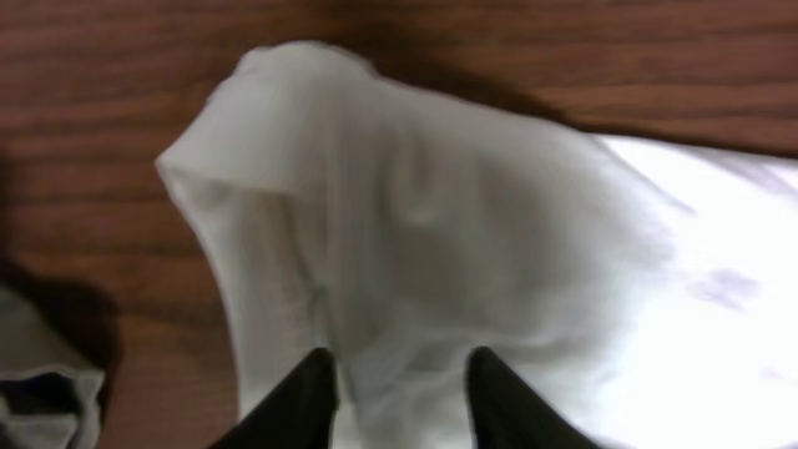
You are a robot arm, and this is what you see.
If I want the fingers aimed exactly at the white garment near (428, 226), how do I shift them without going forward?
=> 0.8 centimeters to the right and 2.3 centimeters up
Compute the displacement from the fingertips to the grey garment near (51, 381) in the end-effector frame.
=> 8.8 centimeters to the left, 0.8 centimeters down and 0.3 centimeters forward
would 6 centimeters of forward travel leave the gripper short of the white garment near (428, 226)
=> No
